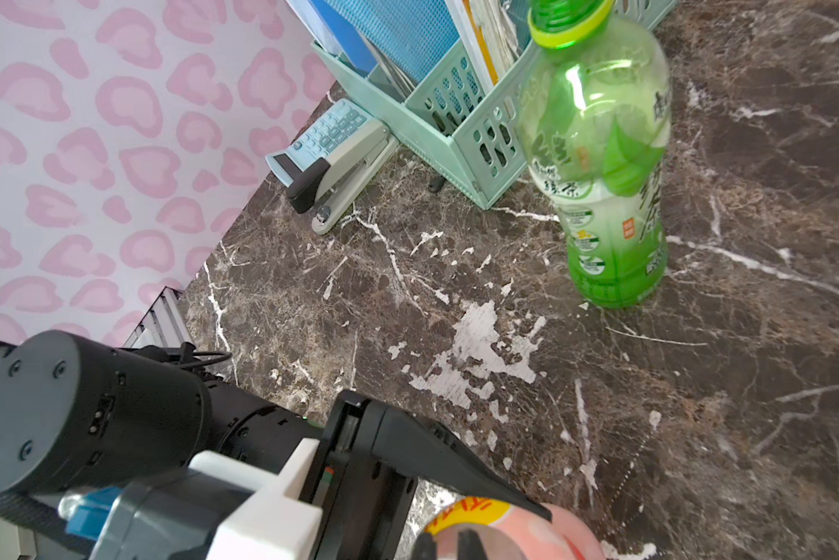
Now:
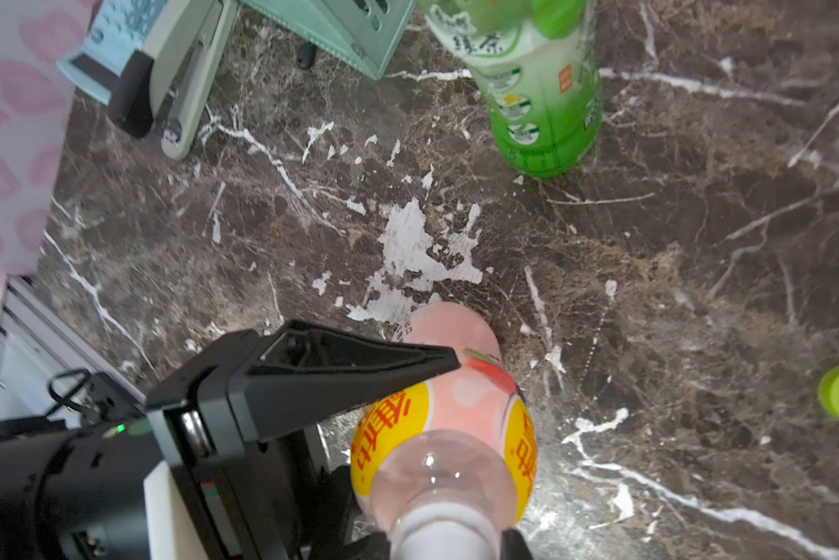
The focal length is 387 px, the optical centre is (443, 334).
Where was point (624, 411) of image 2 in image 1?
[652, 548]
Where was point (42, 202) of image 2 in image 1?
[213, 242]
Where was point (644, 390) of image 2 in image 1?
[676, 530]
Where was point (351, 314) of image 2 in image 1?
[412, 382]
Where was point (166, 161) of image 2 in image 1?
[310, 233]
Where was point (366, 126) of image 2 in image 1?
[467, 240]
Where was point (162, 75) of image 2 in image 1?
[331, 177]
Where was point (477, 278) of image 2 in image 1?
[530, 378]
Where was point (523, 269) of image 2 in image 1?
[573, 381]
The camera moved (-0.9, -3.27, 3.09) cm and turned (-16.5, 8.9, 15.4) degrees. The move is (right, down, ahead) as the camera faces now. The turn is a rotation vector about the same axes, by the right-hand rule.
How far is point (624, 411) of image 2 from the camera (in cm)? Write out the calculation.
Match in image 1: (652, 548)
Lens distortion: small, but non-square pixels can throw off triangulation
Depth ~ 26.0 cm
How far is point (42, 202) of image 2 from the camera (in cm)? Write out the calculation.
Match in image 1: (213, 242)
Lens distortion: small
With the camera's turn undone = (213, 242) rotated by (16.5, -8.9, -15.4) degrees = (55, 186)
Disparity in y = 186 - 202 = -16 px
Pixels from centre = 186 - 334 = -148 px
Depth = (focal length * move down - pixels from centre * move ahead) / disparity = (387 * (-3.27) - (-148) * 3.09) / (-16) = (-1265.49 - (-457.32)) / (-16) = -808.17 / (-16) = 50.5 cm
